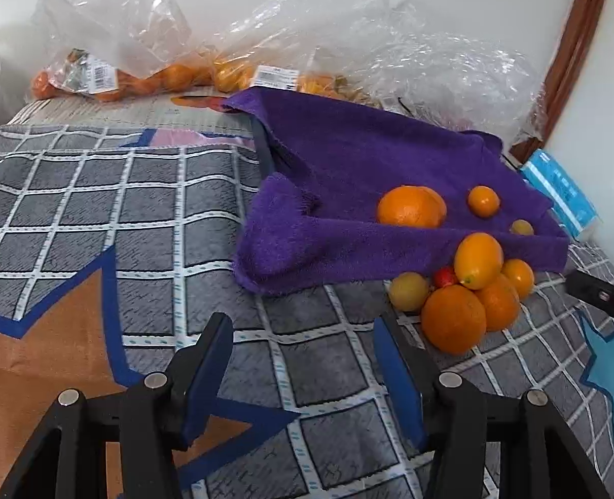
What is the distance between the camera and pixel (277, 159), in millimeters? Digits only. 229
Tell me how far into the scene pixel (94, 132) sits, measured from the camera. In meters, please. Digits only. 0.215
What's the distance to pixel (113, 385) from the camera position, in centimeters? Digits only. 10.2
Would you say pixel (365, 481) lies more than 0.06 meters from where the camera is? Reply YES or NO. YES.
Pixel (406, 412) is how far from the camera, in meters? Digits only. 0.076
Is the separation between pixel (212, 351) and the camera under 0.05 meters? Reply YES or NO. NO.
